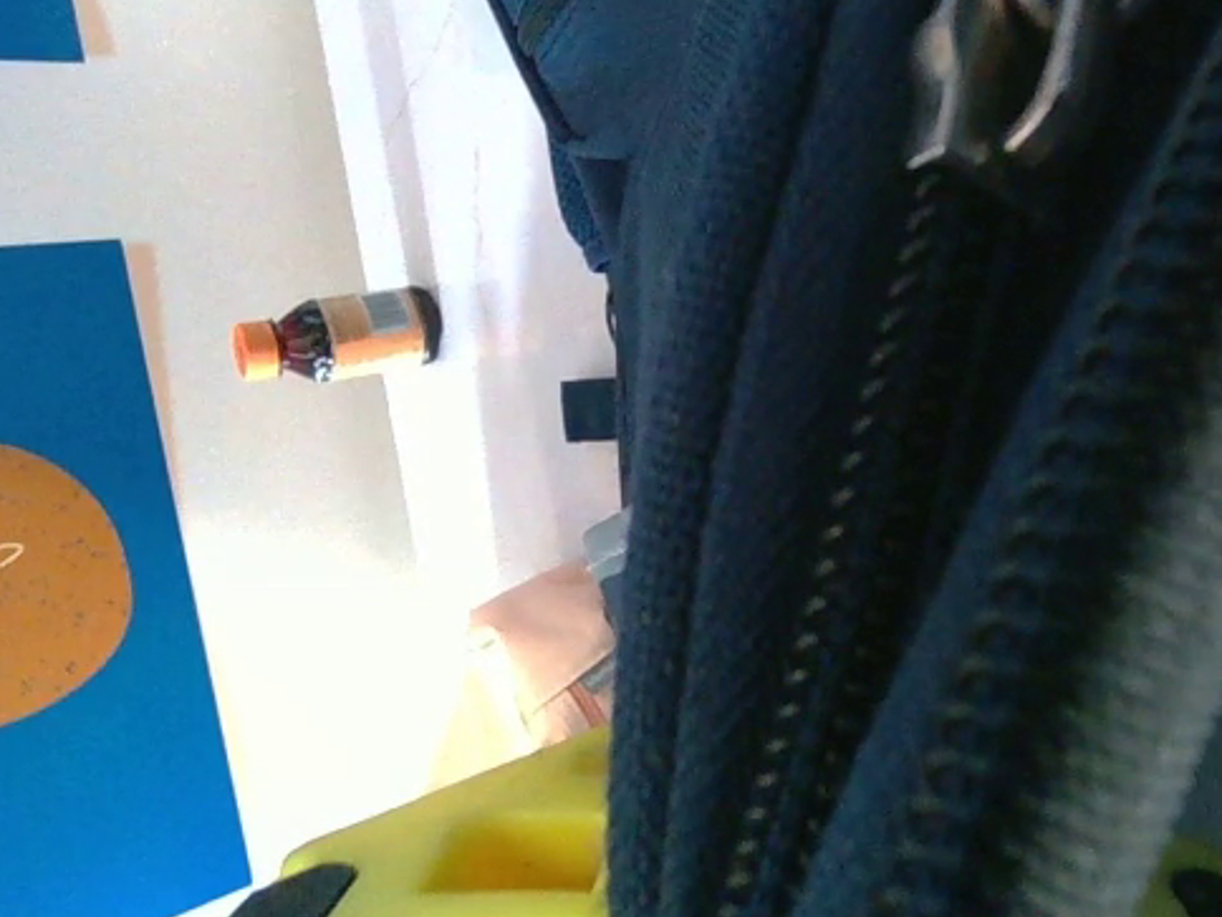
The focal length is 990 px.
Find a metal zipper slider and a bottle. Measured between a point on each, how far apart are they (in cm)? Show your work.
Metal zipper slider: at (1033, 23), depth: about 5.6 cm
Bottle: at (337, 332), depth: about 51.8 cm
Gap in the image plane: about 23.1 cm
Depth gap = 51.8 - 5.6 = 46.2 cm
Total distance = sqrt(gap in the image plane^2 + depth gap^2) = sqrt(23.1^2 + 46.2^2) = 51.7 cm
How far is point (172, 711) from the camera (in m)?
0.599
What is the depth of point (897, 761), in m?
0.050
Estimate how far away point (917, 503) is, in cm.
5.9
